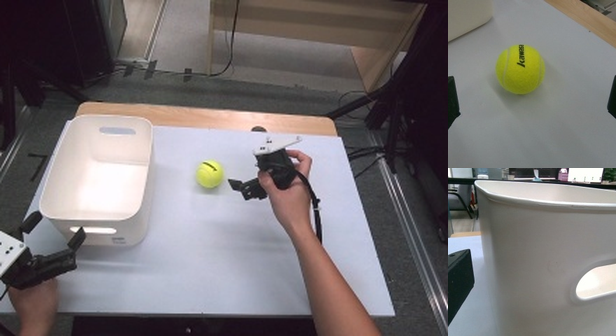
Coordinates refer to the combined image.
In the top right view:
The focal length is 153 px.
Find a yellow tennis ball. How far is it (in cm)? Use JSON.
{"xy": [521, 69], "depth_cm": 17.9}
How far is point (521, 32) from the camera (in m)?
0.30
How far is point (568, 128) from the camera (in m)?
0.20
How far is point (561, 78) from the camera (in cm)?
24.5
